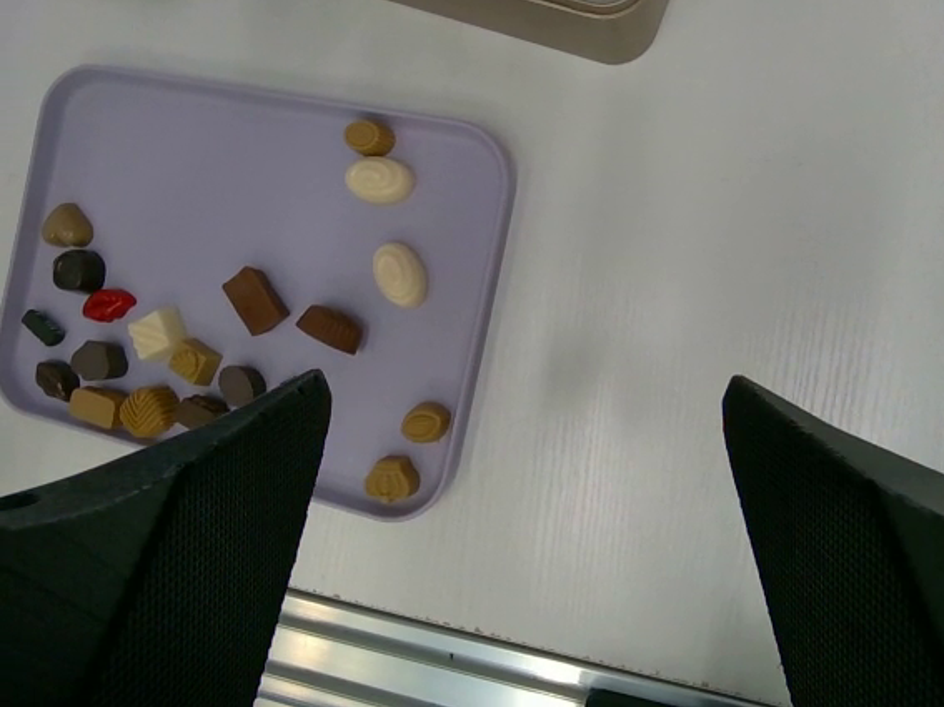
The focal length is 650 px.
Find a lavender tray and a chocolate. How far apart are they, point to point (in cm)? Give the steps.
Lavender tray: at (202, 180), depth ≈ 39.1 cm
Chocolate: at (253, 296), depth ≈ 36.4 cm
Offset across the image ≈ 8.3 cm
Depth offset = 39.1 − 36.4 = 2.7 cm
Total distance = √(offset across the image² + depth offset²) = √(8.3² + 2.7²) = 8.7 cm
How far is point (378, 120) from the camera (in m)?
0.371
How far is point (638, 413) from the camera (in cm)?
33.9
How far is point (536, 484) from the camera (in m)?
0.348
